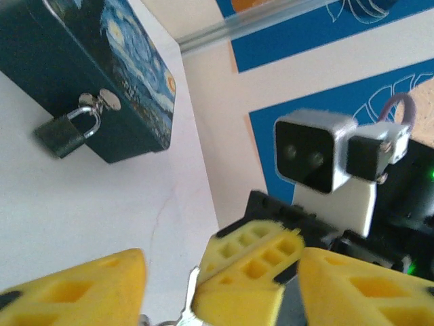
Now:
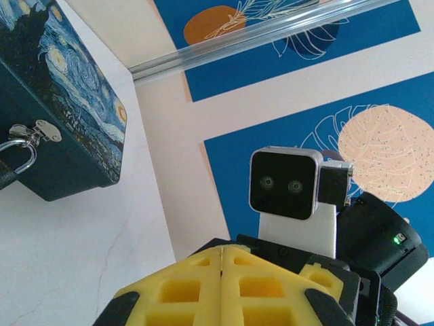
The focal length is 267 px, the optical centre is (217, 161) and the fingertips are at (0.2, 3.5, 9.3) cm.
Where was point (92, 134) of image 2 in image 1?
[146, 103]
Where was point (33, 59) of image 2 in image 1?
[96, 33]
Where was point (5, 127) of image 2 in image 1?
[75, 95]
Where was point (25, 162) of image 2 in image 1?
[91, 127]
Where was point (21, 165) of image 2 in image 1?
[88, 130]
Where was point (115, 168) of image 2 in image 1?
[166, 135]
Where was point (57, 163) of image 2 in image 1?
[117, 129]
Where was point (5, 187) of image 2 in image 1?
[75, 149]
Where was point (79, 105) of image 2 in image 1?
[134, 76]
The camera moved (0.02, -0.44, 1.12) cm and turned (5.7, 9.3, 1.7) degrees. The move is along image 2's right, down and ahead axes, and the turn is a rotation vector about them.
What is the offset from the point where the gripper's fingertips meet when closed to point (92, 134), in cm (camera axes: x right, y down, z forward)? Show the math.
In image 1: (146, 103)
Lens distortion: small
Corrected for the turn = (146, 103) rotated by (-5.7, -9.3, -1.7) degrees = (97, 131)
Parallax in x = 97 - 92 = 5 px, too small to triangulate
Estimated depth: about 24.8 cm
Right of the camera = (x - centre x) * depth / focal length = (92 - 217) * 24.8 / 267 = -11.6 cm
Down from the camera = (y - centre y) * depth / focal length = (134 - 161) * 24.8 / 267 = -2.5 cm
Offset = (right, down, depth) - fingertips = (-11.6, -2.5, 24.8) - (0.2, 3.5, 9.3) = (-11.8, -6.0, 15.5) cm
If I closed now, would that point be between the fingertips? no
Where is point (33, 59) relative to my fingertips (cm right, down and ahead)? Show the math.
In image 1: (96, 33)
Lens distortion: small
Corrected for the turn = (96, 33) rotated by (-5.7, -9.3, -1.7) degrees = (42, 59)
Parallax in x = 42 - 33 = 9 px, too small to triangulate
Estimated depth: about 19.6 cm
Right of the camera: about -13.7 cm
Down from the camera: about -7.6 cm
Offset = (right, down, depth) - fingertips = (-13.7, -7.6, 19.6) - (0.2, 3.5, 9.3) = (-13.9, -11.1, 10.3) cm
If I closed now, would that point be between the fingertips? no
